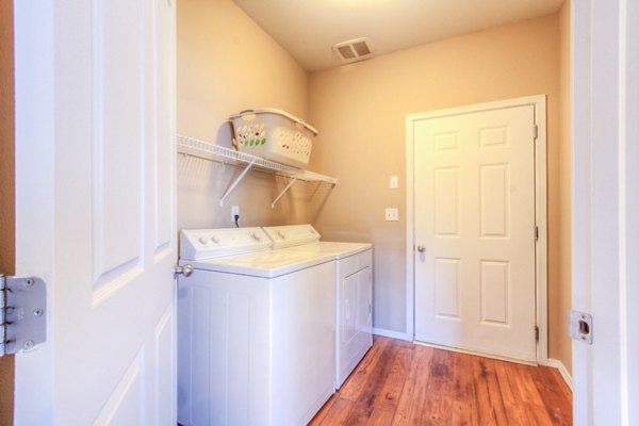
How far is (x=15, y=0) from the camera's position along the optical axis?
309 millimetres

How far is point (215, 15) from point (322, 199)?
1732mm

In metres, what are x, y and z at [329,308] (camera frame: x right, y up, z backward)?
(0.06, -0.58, -1.70)

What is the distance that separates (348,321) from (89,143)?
1.84m

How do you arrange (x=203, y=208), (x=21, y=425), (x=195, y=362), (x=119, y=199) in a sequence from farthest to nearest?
1. (x=203, y=208)
2. (x=195, y=362)
3. (x=119, y=199)
4. (x=21, y=425)

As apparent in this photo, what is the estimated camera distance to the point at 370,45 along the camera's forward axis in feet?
8.04

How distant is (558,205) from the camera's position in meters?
2.04

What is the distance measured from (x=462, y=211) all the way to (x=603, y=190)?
1.96m

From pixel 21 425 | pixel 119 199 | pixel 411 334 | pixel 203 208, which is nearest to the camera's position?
pixel 21 425

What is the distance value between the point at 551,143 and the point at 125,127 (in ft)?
8.60

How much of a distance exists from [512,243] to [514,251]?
0.22 ft

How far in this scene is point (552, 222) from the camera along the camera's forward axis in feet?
6.78

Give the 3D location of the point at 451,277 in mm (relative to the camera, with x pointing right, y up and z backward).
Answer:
(1117, -547, -2365)

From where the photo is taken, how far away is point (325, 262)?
1666mm

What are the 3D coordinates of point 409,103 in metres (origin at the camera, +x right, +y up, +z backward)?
(0.81, 0.99, -2.52)

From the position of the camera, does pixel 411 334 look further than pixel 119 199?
Yes

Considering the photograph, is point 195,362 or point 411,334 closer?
point 195,362

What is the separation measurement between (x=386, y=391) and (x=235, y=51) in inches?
101

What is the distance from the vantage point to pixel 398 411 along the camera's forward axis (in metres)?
1.61

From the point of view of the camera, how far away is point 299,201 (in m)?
2.83

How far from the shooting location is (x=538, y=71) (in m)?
2.11

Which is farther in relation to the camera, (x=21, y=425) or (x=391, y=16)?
(x=391, y=16)

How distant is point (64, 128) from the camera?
35 cm
